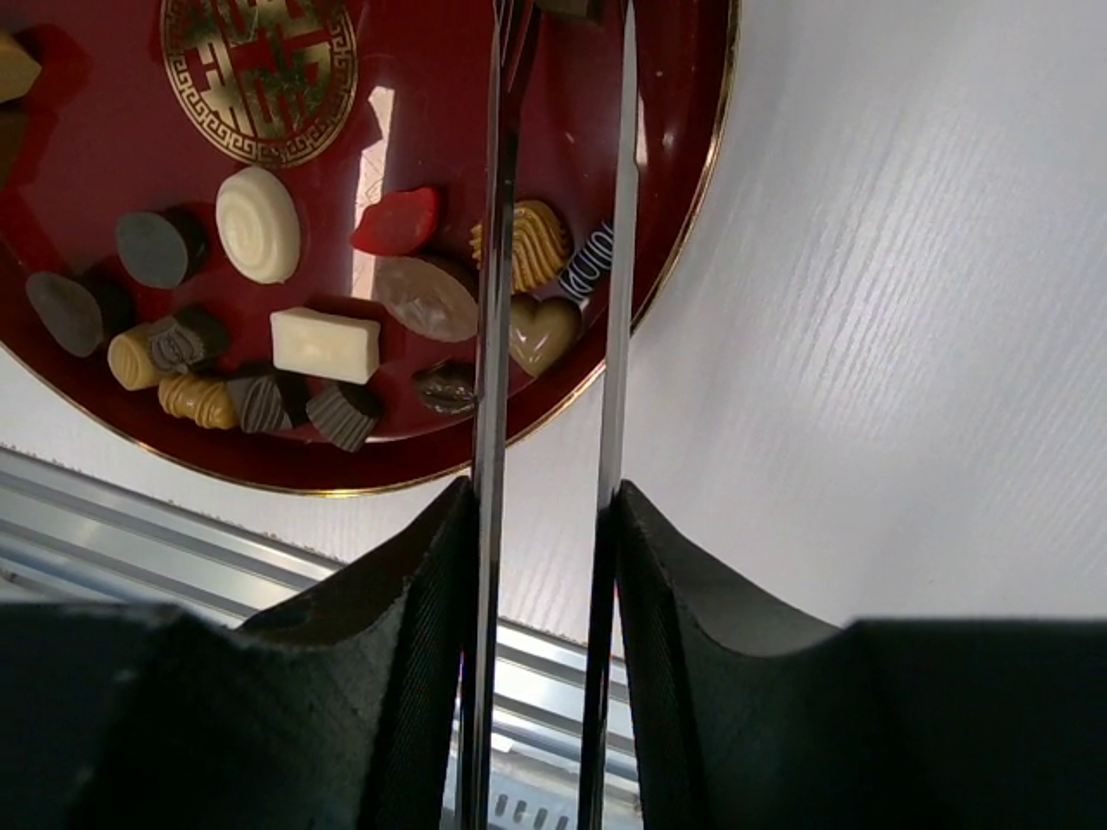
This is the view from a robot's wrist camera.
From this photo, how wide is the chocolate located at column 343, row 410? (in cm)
2.2
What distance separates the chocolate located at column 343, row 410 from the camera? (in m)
0.246
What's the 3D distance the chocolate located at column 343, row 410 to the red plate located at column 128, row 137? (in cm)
12.2
